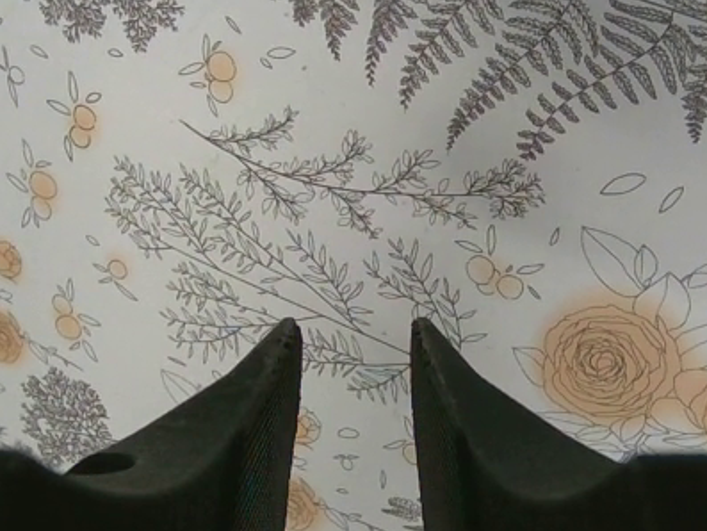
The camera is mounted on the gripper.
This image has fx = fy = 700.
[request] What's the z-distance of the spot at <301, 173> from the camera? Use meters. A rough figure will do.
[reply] 0.23 m
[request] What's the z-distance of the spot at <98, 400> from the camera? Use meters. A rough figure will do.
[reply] 0.30 m
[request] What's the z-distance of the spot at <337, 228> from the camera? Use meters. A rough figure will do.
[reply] 0.23 m
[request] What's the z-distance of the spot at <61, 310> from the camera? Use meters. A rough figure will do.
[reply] 0.29 m
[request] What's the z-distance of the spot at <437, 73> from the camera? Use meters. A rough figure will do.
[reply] 0.20 m
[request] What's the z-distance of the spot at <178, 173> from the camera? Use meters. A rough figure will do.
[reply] 0.24 m
